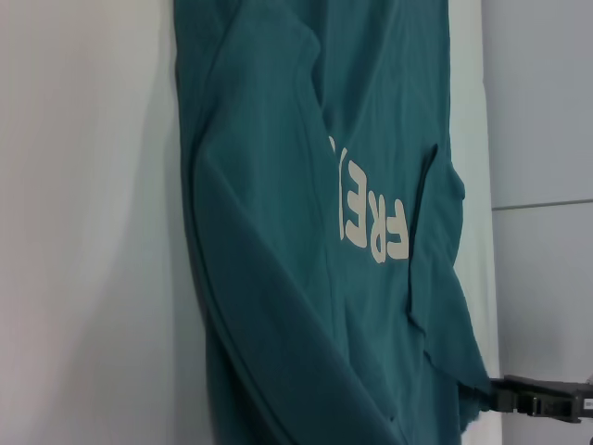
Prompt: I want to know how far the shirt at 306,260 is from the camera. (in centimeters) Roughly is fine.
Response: 28

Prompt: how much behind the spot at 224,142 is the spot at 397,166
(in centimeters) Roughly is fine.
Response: 24

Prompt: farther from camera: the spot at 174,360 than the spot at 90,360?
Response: Yep

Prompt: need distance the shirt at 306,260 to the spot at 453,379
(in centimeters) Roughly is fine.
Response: 32

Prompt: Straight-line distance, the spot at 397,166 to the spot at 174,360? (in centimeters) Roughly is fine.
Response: 30

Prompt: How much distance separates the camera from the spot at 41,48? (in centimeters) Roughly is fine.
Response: 16

